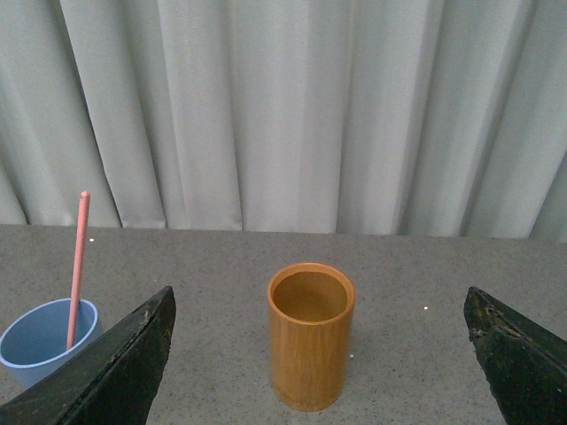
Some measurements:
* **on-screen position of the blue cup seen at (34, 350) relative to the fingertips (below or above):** below
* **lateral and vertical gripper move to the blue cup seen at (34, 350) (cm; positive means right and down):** -24.8, 20.8
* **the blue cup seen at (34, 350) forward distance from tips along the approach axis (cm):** 14.9
